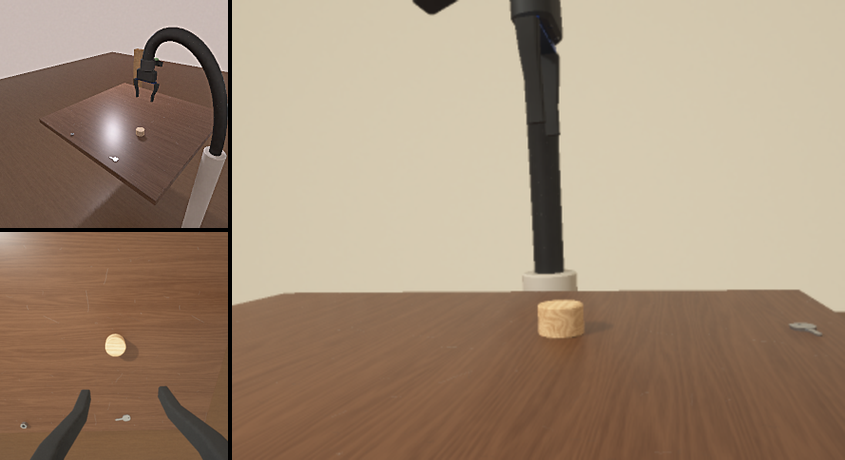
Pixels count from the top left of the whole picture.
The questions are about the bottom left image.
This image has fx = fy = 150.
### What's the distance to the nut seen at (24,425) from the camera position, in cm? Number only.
43.0

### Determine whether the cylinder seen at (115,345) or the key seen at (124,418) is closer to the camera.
cylinder

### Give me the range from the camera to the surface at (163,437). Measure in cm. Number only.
162.4

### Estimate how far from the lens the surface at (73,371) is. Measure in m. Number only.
0.374

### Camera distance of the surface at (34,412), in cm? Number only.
41.6

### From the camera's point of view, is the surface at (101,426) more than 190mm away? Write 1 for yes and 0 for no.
1

